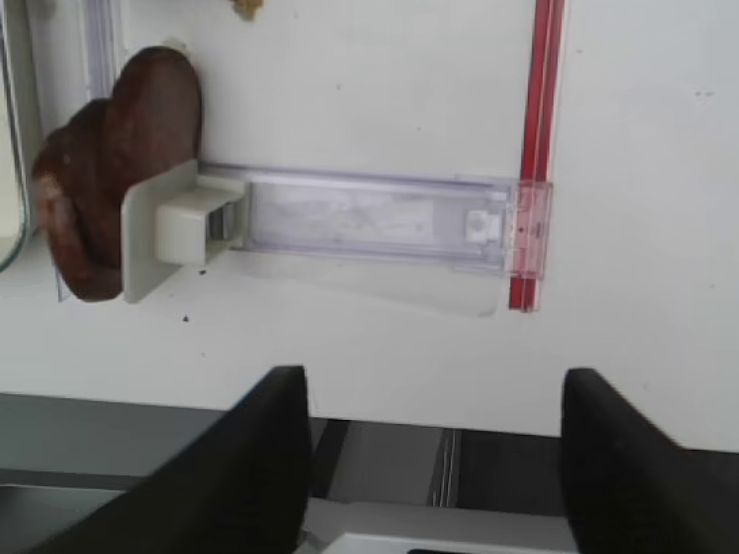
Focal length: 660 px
Operator: Left or right of the gripper: the patties at pixel (115, 175)?
Robot: left
Operator: vertical distance from gripper axis to the patties at pixel (115, 175) (tool frame), in cm?
Robot: up: 1.7
Operator: Looking at this photo, what's the depth of the patties at pixel (115, 175), in cm?
Robot: 20.3
